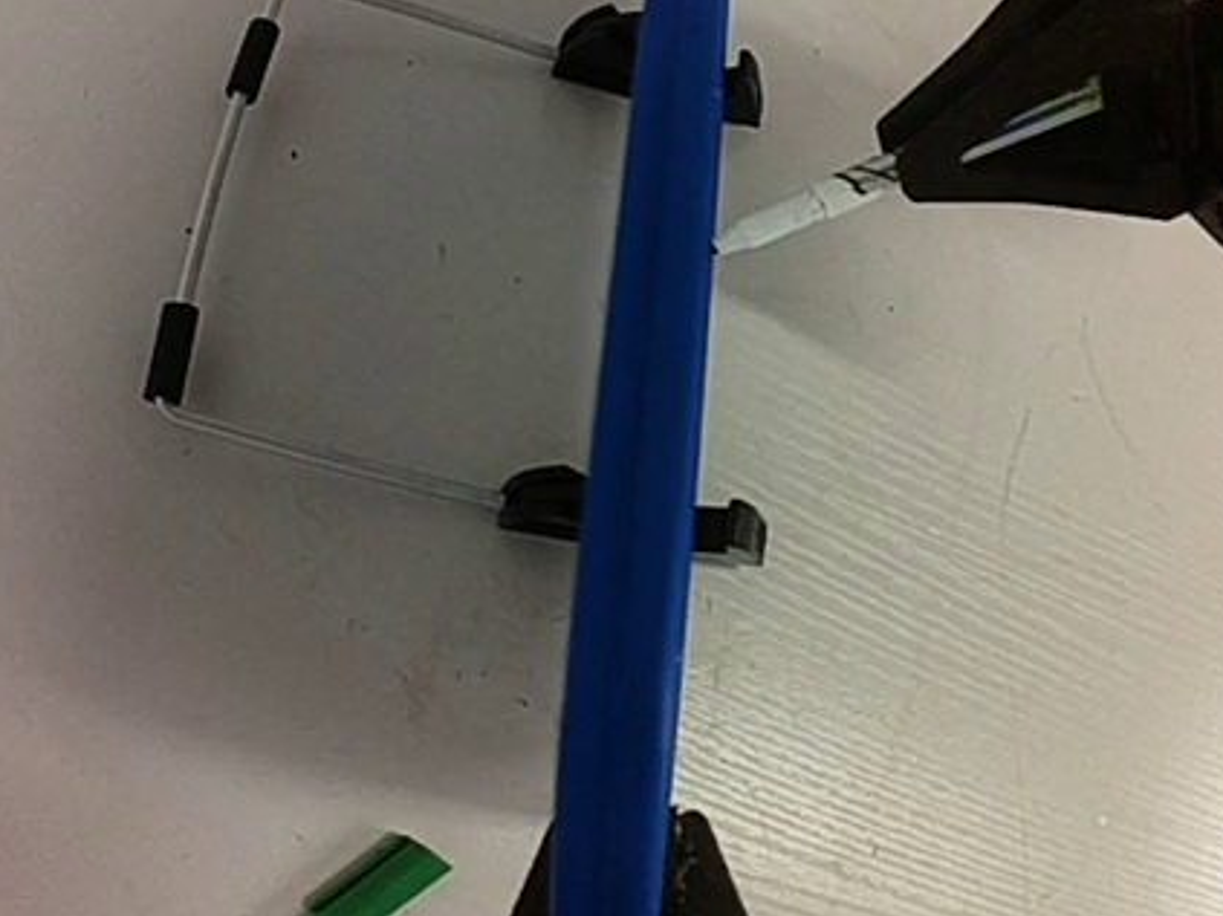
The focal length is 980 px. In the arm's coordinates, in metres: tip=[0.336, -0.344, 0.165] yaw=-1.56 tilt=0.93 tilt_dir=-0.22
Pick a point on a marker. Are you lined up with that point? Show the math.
Marker: at (871, 177)
Going straight down, the gripper lands at: (456, 809)
Error right in the image ≈ 0.084 m
Error up in the image ≈ 0.149 m
Image right, in the arm's axes = (cos(yaw), sin(yaw)) = (cos(-1.56), sin(-1.56)) = (0.011, -1.000)
Image up, in the arm's axes = (-sin(yaw), cos(yaw)) = (1.000, 0.011)
Move = error right × image right + error up × image up = 0.084 × (0.011, -1.000) + 0.149 × (1.000, 0.011) = (0.150, -0.082) m
New position = tip + move = (0.336, -0.344) + (0.150, -0.082) = (0.486, -0.426) m
Distance to move = √(0.150² + (-0.082)²) = 0.171 m
Lined up (within 0.02 m)? 0.171 ≥ 0.02, so no
